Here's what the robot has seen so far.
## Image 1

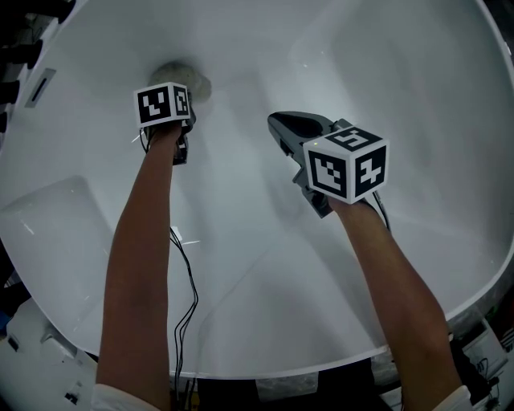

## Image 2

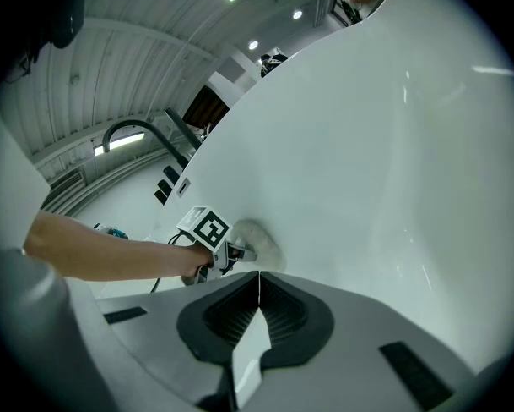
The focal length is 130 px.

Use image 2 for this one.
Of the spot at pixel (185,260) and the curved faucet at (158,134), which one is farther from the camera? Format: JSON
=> {"estimate": "curved faucet at (158,134)"}
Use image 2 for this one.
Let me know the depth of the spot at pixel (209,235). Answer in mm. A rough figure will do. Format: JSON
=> {"estimate_mm": 241}
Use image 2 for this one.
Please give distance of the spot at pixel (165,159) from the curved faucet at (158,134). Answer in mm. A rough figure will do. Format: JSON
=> {"estimate_mm": 4110}
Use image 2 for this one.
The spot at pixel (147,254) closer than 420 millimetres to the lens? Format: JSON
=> {"estimate": true}
